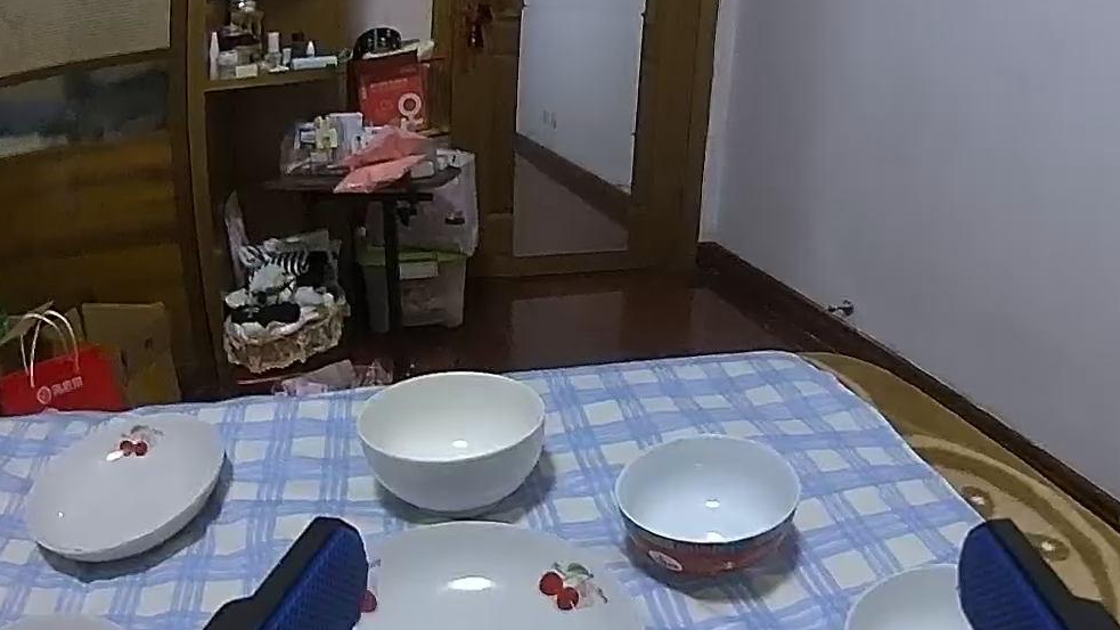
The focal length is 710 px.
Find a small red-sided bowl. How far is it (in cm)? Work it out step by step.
Location: (708, 508)
Opposite edges: (619, 506), (796, 506)
Size in the image = 796 - 619 = 177 px
Real size ≈ 11.1 cm
Distance = focal length × real size / size in the image = 710 × 11.1 / 177 = 44.5 cm
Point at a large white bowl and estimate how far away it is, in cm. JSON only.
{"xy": [448, 420], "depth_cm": 51.9}
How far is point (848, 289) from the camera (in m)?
1.827
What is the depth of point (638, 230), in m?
2.370
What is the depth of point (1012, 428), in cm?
134.8
